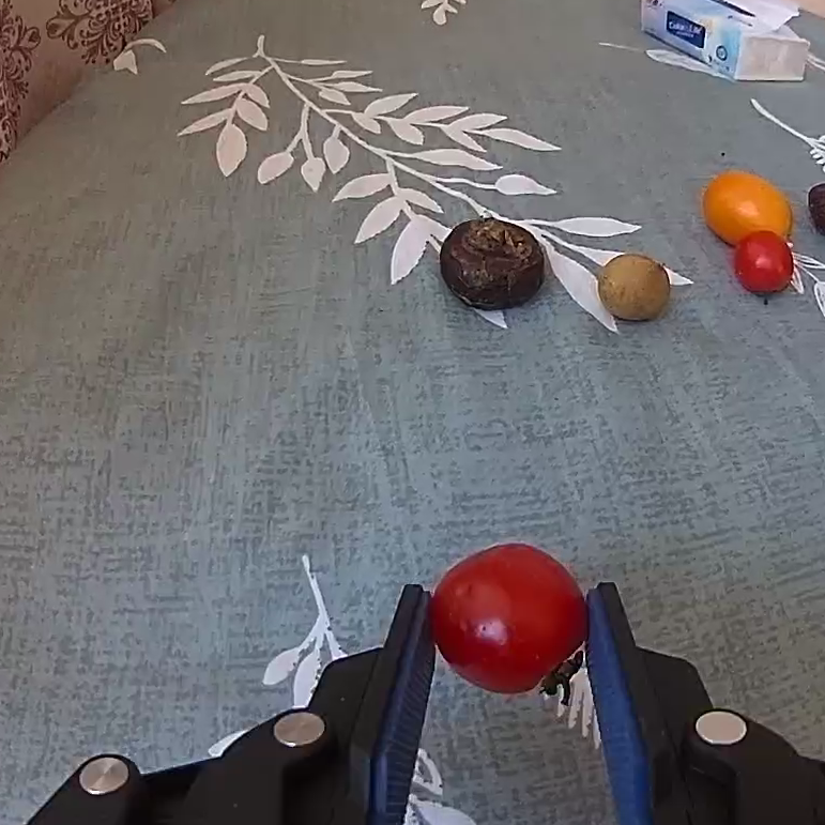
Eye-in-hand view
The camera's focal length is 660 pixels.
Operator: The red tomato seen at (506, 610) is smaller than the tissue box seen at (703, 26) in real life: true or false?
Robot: True
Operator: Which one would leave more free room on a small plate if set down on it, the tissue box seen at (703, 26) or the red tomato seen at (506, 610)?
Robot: The red tomato
